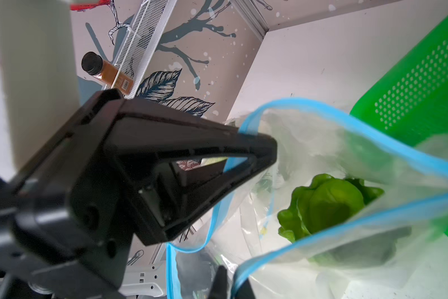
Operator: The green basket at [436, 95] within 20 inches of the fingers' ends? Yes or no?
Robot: yes
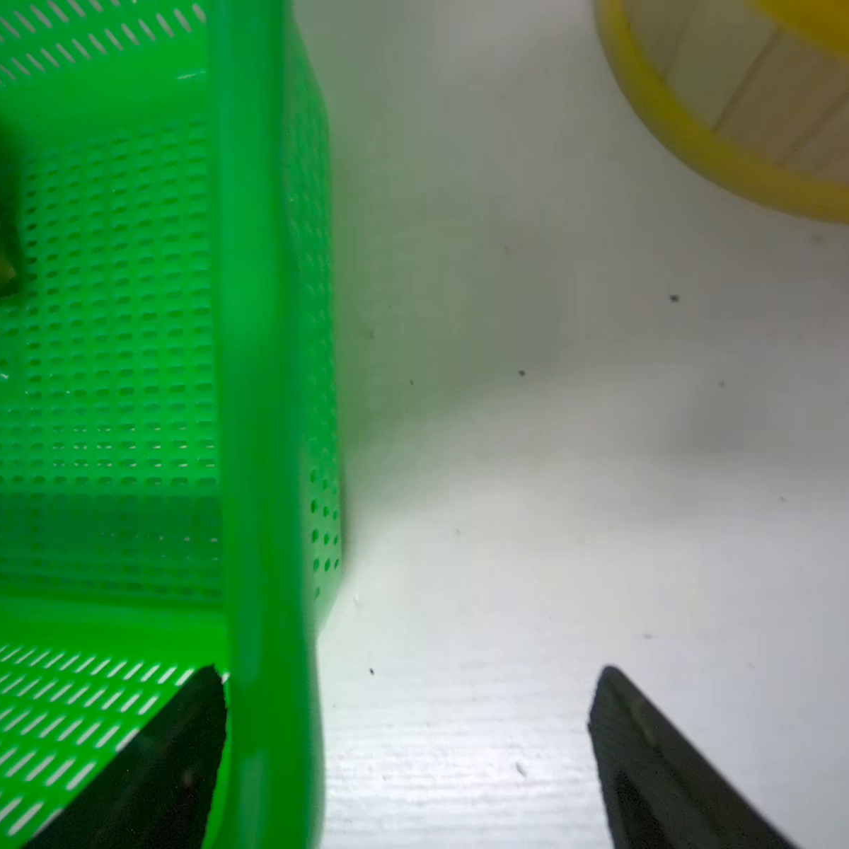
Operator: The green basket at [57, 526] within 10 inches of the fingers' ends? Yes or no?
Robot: yes
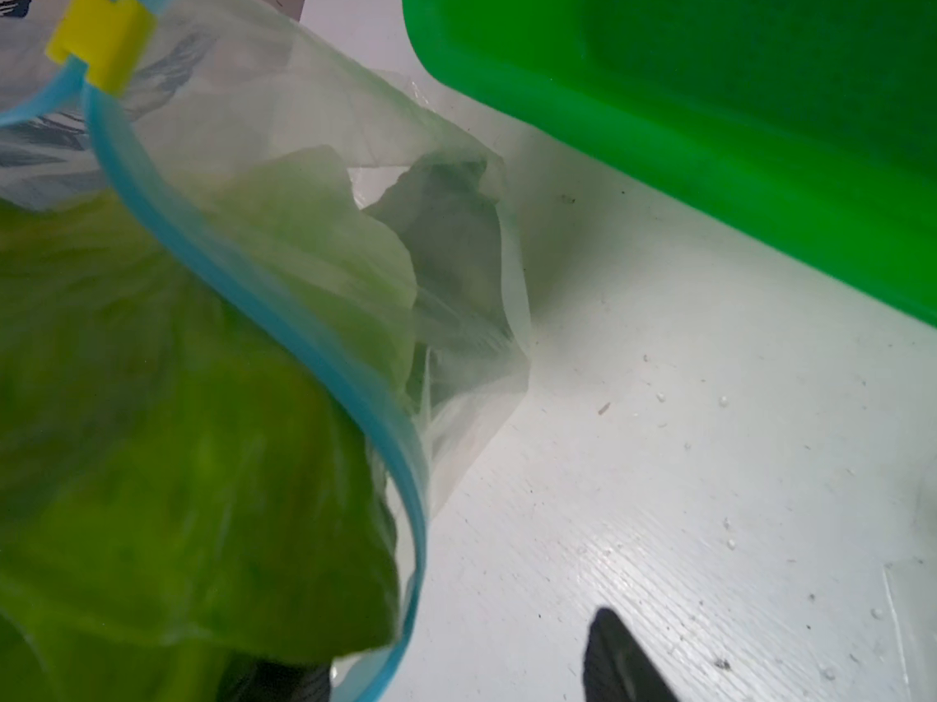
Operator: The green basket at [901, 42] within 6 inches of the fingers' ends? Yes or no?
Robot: no
